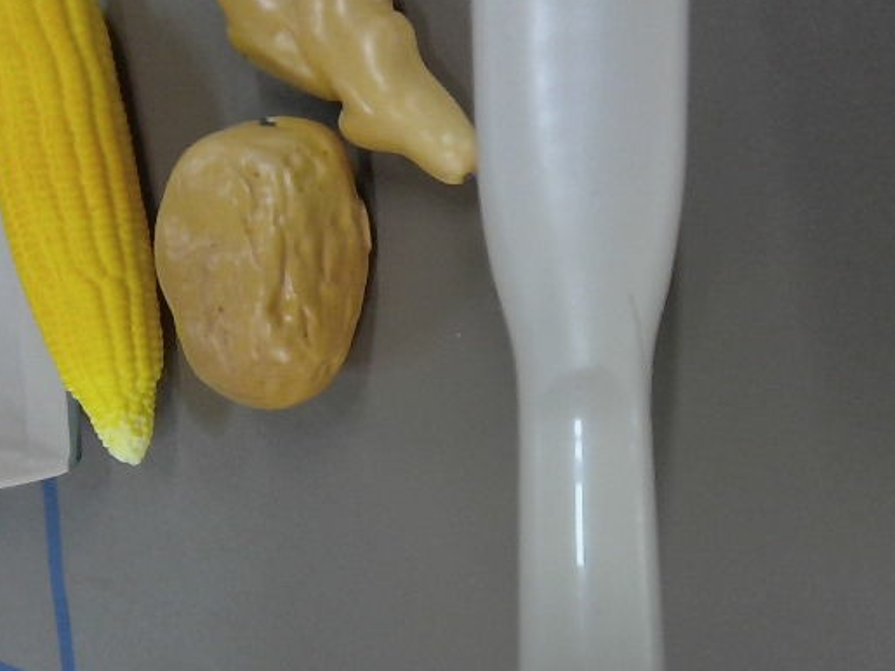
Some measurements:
[request] Let's figure out how wide the brown potato at [263, 223] is.
[reply] around 6.6 centimetres
[request] Determine whether the brown potato at [263, 223] or the yellow corn cob is closer to the camera.
[reply] the brown potato
[request] Depth estimate for the knobbly ginger root at [329, 35], please.
[reply] around 23.8 centimetres
